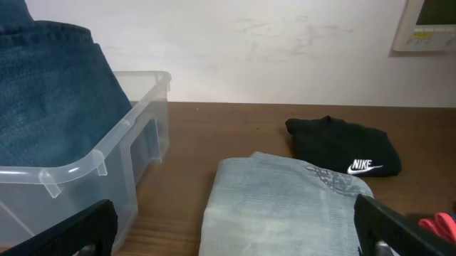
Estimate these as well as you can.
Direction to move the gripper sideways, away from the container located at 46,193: right.
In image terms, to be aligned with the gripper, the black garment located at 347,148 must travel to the left.
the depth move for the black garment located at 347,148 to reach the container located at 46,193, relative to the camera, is closer
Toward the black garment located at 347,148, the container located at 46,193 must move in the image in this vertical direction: up.
